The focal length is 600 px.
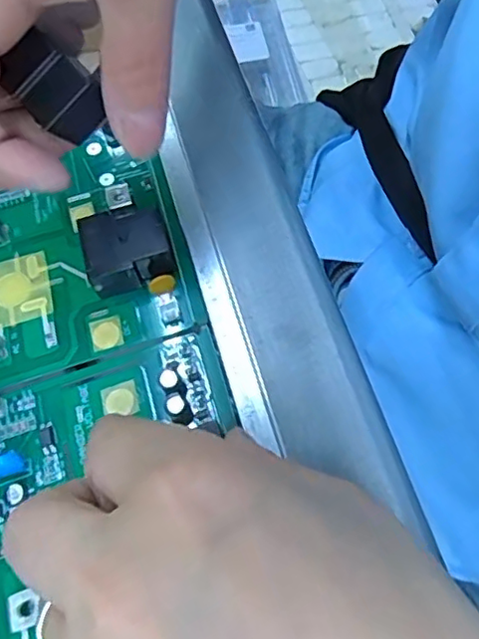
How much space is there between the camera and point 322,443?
210 mm

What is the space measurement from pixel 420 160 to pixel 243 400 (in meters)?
0.126

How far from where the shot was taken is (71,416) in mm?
231

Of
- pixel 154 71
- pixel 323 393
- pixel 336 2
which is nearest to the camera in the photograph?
pixel 154 71

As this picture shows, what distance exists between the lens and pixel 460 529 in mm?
337

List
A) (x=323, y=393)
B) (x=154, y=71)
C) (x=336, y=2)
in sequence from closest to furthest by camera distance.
(x=154, y=71)
(x=323, y=393)
(x=336, y=2)

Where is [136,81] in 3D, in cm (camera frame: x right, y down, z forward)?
(-3.1, -7.1, 17.0)

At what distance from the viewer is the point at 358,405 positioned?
0.216 meters

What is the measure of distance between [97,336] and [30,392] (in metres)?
0.030

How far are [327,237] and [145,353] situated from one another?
144 millimetres

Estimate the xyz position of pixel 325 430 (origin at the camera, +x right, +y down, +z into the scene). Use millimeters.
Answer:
(30, 35, 212)

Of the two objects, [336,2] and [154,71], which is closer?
[154,71]

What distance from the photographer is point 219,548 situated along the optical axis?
12.5 cm

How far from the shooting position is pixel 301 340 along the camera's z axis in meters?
0.224

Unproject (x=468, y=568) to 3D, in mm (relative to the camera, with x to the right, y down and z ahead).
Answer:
(121, 125, 337)

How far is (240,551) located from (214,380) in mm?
110

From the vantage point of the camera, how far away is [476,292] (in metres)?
0.221

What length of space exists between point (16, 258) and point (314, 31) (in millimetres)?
788

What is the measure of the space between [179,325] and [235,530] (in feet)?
0.400

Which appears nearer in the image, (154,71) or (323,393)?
(154,71)

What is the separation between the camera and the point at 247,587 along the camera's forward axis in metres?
0.122

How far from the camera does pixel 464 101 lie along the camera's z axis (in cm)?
21.3
